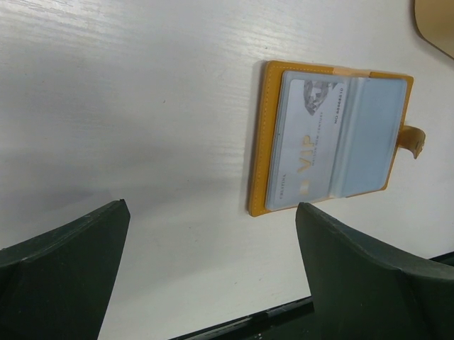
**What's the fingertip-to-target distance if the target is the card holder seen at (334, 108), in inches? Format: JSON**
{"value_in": 4.8}

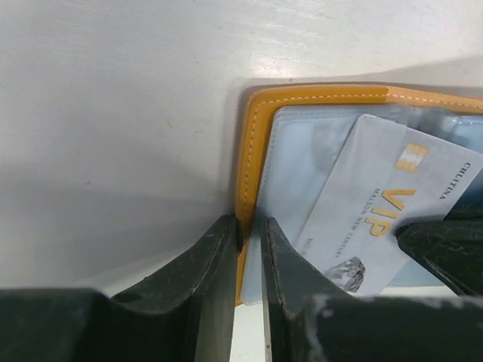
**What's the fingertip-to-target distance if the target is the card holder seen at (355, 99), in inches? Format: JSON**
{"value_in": 2.4}

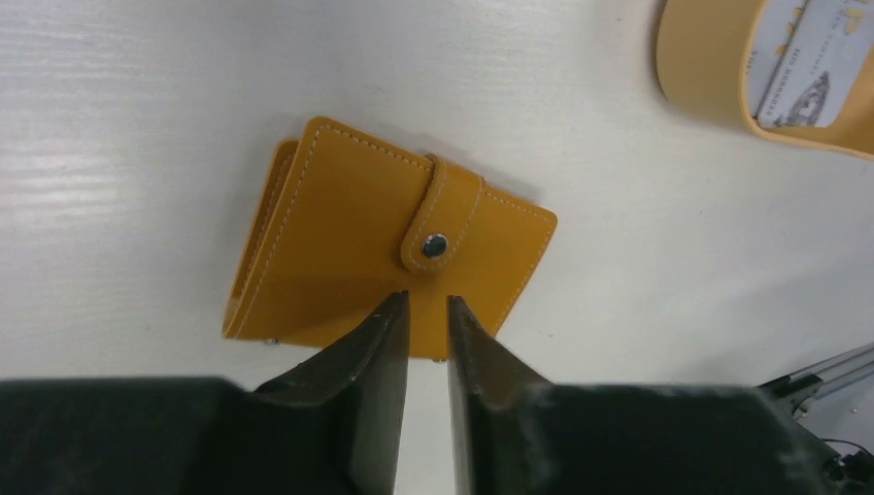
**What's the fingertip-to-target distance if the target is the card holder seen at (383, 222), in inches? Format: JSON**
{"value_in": 1.2}

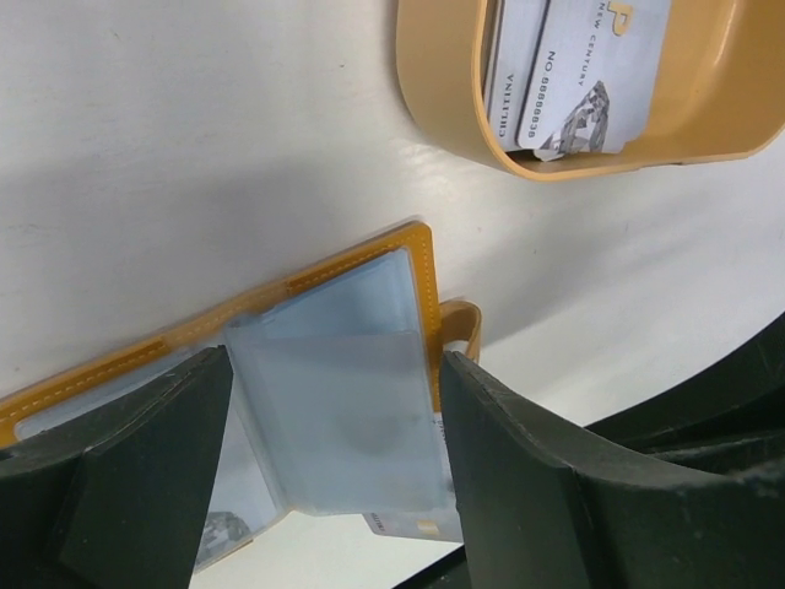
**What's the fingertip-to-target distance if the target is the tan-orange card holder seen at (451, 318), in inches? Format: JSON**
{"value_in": 3.5}

